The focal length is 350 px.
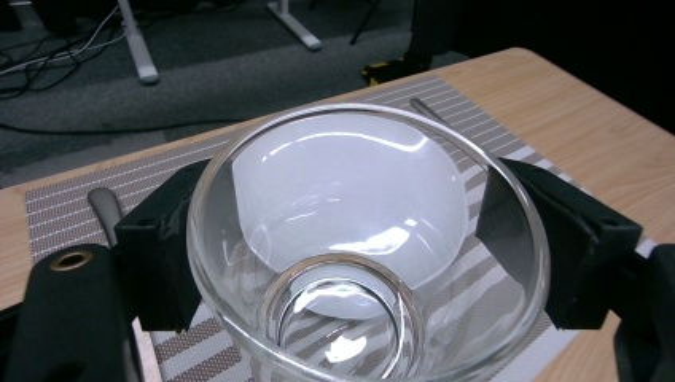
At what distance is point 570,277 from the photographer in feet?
0.245

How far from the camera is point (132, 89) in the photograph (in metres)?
1.390

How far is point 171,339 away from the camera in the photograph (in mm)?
211

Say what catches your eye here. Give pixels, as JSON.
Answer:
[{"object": "clear drinking glass", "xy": [366, 191]}]

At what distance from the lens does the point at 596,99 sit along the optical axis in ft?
1.505

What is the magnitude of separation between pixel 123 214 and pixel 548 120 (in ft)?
1.496

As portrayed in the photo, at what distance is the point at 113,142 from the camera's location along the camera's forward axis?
3.949ft

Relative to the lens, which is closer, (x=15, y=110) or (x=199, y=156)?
(x=199, y=156)

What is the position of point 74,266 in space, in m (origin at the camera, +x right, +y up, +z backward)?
(-0.050, -0.014, -0.064)

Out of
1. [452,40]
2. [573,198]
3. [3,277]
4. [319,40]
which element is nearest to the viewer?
[573,198]

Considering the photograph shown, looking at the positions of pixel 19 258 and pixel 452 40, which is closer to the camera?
pixel 19 258

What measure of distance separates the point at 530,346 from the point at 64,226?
0.342 metres

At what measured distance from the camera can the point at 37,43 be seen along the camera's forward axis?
4.979ft

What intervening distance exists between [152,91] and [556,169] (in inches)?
58.17

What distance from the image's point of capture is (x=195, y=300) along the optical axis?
8.2 cm

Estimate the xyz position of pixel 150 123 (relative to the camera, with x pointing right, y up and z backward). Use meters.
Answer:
(-0.697, 0.253, -1.280)

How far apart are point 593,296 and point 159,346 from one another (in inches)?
8.75

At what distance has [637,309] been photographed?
0.066 metres
